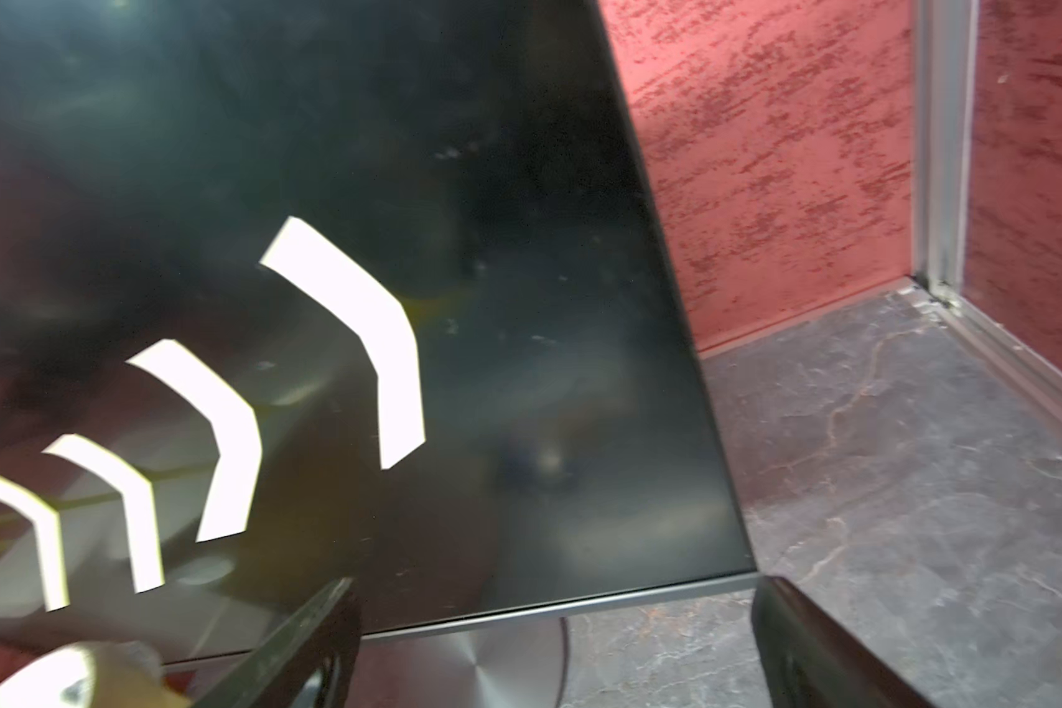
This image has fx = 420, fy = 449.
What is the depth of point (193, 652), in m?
0.347
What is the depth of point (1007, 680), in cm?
26.9
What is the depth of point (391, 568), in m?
0.236
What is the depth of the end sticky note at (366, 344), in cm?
13.8
